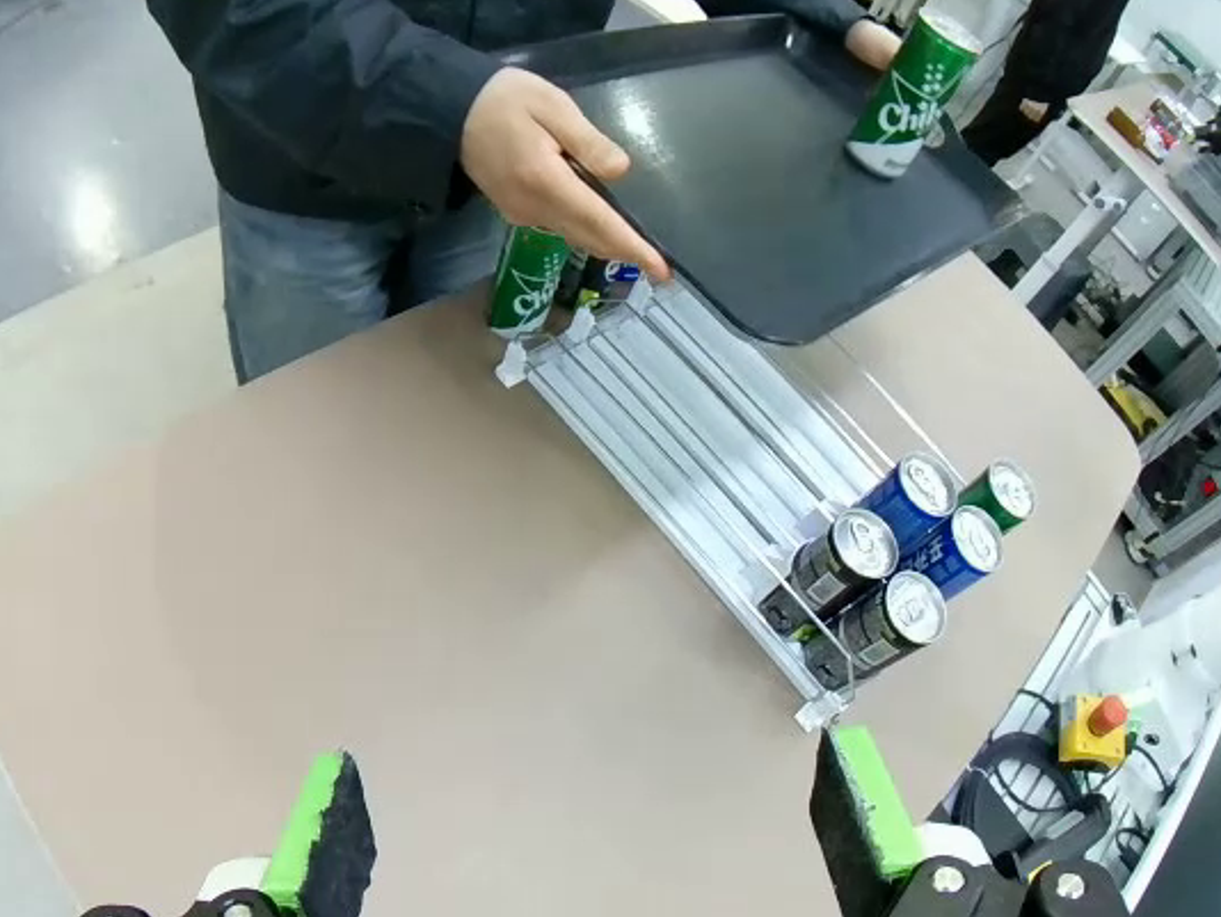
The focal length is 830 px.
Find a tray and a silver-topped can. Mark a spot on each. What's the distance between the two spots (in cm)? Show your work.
Tray: at (735, 113), depth ~ 55.1 cm
Silver-topped can: at (856, 552), depth ~ 52.1 cm
Gap across the image ~ 33.0 cm
Depth gap = 55.1 - 52.1 = 3.0 cm
Distance = sqrt(gap across the image**2 + depth gap**2) = sqrt(33.0**2 + 3.0**2) = 33.1 cm
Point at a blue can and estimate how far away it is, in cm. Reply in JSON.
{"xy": [963, 552], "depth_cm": 52.3}
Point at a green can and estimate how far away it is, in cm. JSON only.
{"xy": [936, 56], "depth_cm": 46.8}
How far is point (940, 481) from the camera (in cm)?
54.8
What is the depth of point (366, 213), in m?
0.718
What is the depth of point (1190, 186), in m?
1.452
